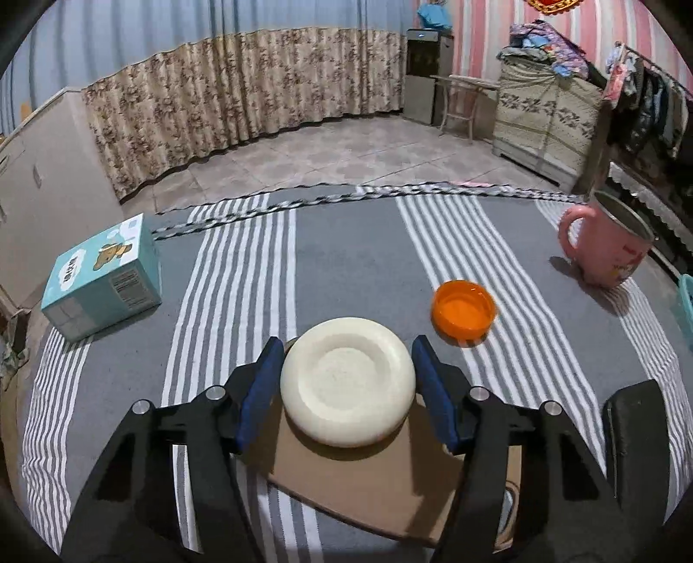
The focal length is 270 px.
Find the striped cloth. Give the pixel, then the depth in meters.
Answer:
(347, 243), 0.202 meters

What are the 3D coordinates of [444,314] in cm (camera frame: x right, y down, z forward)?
(5.7, 2.3, 14.8)

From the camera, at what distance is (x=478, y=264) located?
7.31 inches

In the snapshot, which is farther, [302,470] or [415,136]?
[415,136]

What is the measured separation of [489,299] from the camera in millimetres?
150

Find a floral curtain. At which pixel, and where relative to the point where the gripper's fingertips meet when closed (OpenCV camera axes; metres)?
[242, 91], offset (-0.775, -1.409, 1.415)

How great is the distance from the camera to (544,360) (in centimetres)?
12.8

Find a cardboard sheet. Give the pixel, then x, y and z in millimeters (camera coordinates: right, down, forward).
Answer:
[373,480], at (12, 89, 91)

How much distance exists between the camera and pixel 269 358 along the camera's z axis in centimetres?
9.8

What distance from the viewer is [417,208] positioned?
0.23 metres

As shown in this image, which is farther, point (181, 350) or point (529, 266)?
point (529, 266)

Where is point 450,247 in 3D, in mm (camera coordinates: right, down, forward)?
(81, -21, 198)

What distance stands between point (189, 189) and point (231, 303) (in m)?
1.59

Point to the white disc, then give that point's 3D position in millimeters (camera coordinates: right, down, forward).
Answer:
(347, 391), at (0, 46, 99)

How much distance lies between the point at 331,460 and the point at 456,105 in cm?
268.6

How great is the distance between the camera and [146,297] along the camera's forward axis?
154 millimetres

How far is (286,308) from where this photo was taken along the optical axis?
0.530ft

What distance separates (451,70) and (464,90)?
0.32 metres

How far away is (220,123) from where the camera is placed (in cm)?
158.7

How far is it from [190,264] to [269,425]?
146mm
